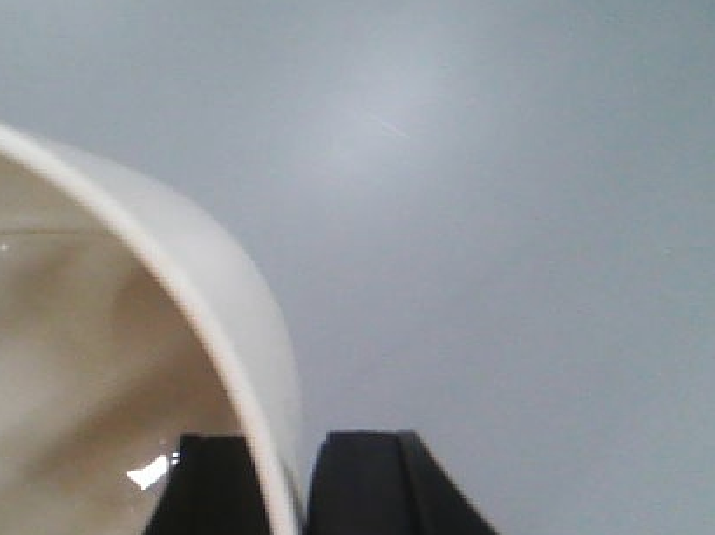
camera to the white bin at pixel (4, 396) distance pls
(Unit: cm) Approximately 17.6cm
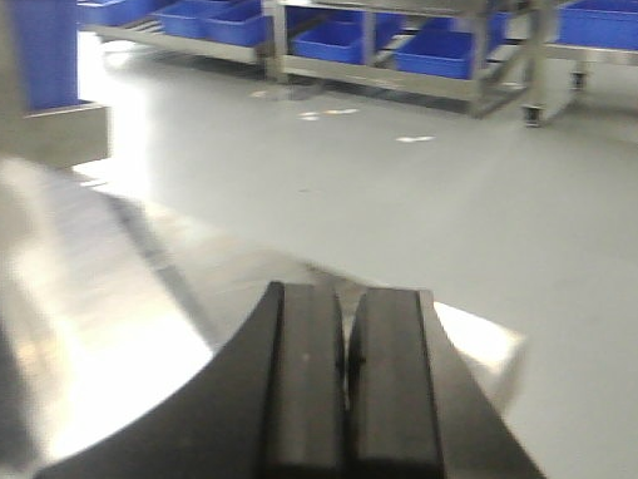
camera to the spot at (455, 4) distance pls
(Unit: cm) Approximately 261.2cm
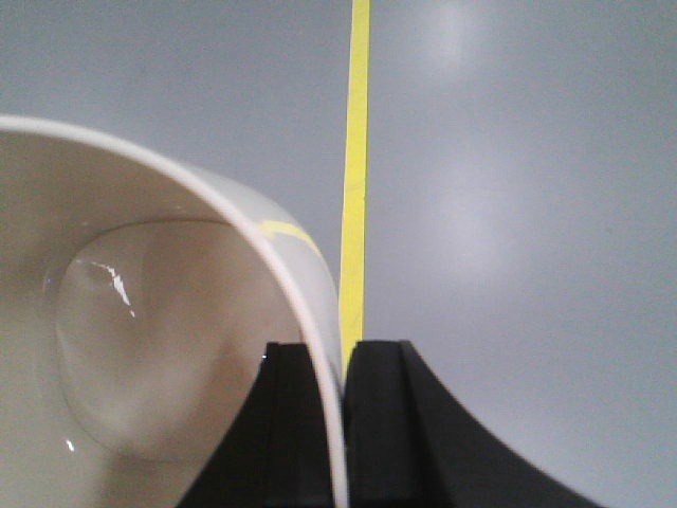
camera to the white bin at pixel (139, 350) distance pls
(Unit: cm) Approximately 19.8cm
